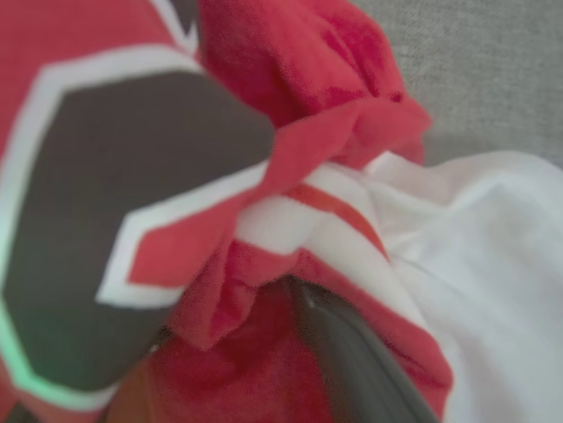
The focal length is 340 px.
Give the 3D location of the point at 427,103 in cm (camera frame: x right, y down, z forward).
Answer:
(4.3, -3.2, 10.6)

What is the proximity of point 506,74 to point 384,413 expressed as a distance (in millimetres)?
105

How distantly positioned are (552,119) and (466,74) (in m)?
0.030

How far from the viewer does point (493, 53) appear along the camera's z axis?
11.2 centimetres

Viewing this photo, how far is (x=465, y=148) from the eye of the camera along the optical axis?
0.108 meters

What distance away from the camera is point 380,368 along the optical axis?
2.78 inches

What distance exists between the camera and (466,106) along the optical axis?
0.108 metres

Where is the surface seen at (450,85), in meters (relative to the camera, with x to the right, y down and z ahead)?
(0.050, -0.038, 0.108)

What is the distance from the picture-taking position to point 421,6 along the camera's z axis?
108 mm

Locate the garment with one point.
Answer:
[60,161]

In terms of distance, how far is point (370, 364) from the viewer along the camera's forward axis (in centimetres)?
7.1

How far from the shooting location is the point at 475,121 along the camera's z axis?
0.357 feet

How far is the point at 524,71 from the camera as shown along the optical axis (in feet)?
0.372
